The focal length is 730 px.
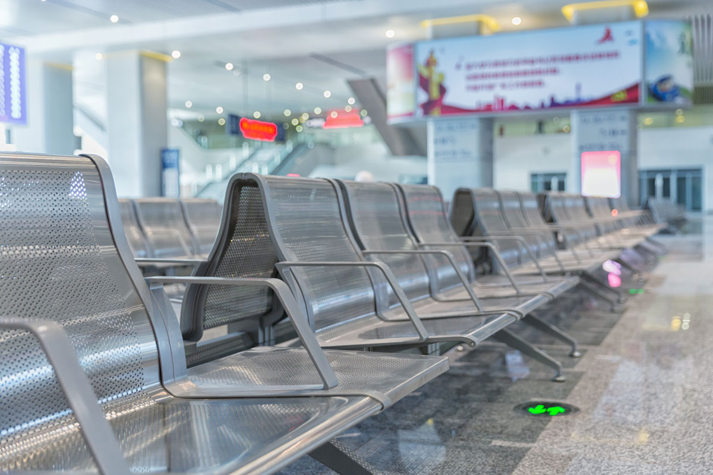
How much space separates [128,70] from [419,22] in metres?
6.12

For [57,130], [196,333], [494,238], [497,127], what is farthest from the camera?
[497,127]

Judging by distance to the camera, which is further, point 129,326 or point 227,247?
point 227,247

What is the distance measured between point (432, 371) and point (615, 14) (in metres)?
13.4

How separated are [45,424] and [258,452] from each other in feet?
1.53

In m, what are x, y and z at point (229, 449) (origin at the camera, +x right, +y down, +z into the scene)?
(-0.21, 0.35, 1.20)

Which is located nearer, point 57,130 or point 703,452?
point 703,452

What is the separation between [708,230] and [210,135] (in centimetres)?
1899

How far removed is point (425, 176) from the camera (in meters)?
26.8

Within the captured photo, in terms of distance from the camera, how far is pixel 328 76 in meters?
19.4

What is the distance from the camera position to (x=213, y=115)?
27.3 metres

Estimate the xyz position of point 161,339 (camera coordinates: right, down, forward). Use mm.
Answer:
(-444, 234, 1654)

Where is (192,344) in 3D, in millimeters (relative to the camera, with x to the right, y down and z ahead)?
(-508, 333, 2250)

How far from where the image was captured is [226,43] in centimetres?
1497

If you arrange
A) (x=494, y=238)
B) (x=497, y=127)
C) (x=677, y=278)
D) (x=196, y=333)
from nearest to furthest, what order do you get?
(x=196, y=333), (x=494, y=238), (x=677, y=278), (x=497, y=127)

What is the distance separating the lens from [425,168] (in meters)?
26.6

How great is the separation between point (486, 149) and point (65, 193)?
1427cm

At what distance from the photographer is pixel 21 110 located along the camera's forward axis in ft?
42.9

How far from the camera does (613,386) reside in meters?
3.33

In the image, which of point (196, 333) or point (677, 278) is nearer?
point (196, 333)

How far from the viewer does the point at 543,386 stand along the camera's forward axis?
338cm

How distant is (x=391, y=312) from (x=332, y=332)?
1.70 ft

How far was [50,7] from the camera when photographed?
1292 centimetres
